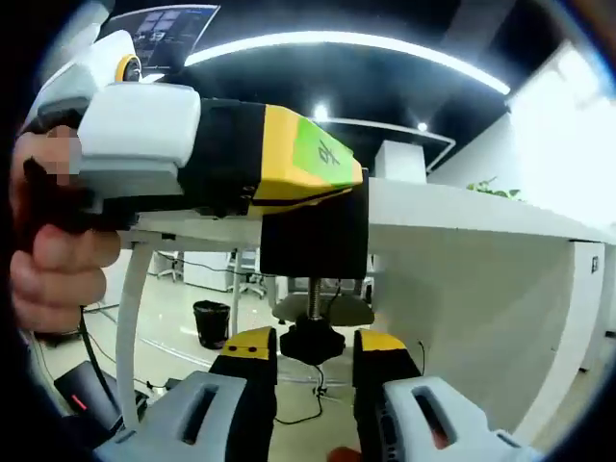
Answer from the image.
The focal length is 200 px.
Q: Camera distance of the surface at (465, 97)?
A: roughly 1.88 metres
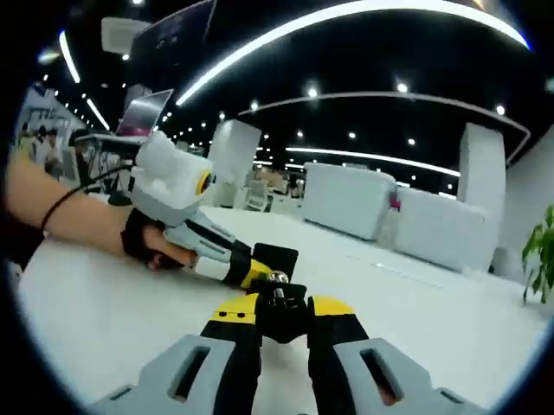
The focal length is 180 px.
Q: Camera distance of the surface at (400, 335)?
A: roughly 0.14 metres
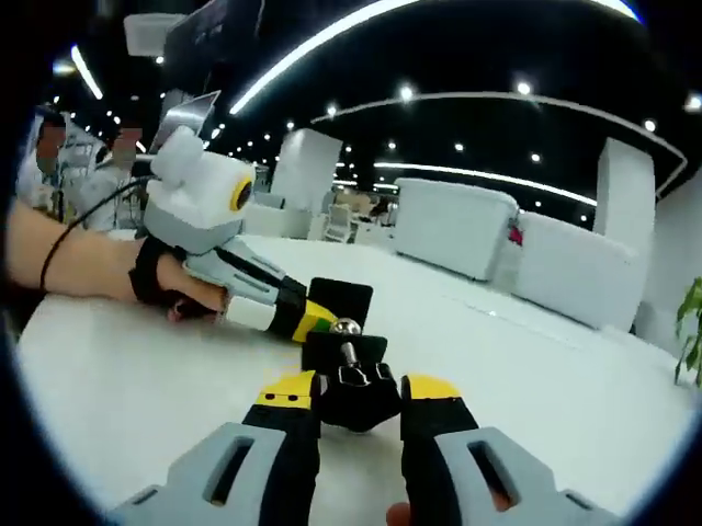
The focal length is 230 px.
Q: Camera distance of the surface at (449, 275)?
A: roughly 0.67 metres
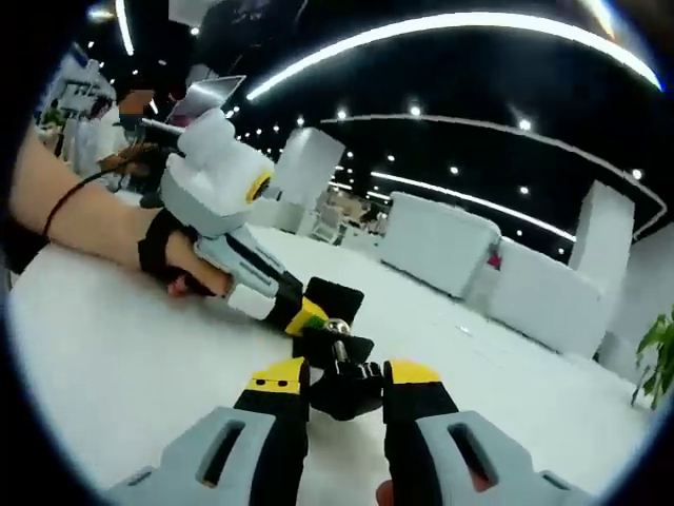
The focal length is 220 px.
Q: Camera distance of the surface at (261, 176)?
A: roughly 0.15 metres
